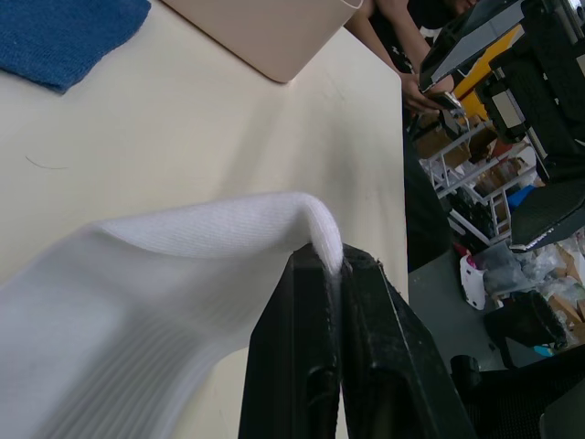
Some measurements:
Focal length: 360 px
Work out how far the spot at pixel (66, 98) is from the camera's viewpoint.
It's roughly 20.3 cm from the lens.

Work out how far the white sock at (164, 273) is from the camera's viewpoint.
It's roughly 12.3 cm from the lens.

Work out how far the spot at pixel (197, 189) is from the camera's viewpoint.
It's roughly 22.4 cm from the lens.

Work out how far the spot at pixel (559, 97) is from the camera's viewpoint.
It's roughly 18.1 cm from the lens.

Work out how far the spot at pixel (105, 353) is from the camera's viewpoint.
It's roughly 13.0 cm from the lens.

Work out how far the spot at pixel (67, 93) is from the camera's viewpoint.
It's roughly 20.5 cm from the lens.

